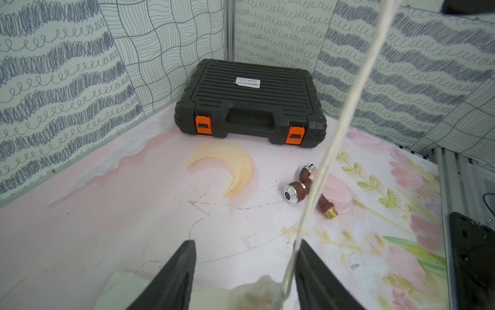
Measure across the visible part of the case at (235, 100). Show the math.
Actual size: about 35.3 cm
Endpoints: (182, 94), (322, 110)
Size in pixels = sqrt((322 - 182)^2 + (110 - 94)^2) = 141 px
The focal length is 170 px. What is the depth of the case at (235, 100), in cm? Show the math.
Depth = focal length * actual size / size in pixels = 170 * 35.3 / 141 = 42.6 cm
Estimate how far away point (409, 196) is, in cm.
38.8
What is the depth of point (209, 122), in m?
0.41
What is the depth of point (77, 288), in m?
0.26
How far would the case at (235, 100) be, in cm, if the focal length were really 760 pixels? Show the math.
Depth = focal length * actual size / size in pixels = 760 * 35.3 / 141 = 190.3 cm
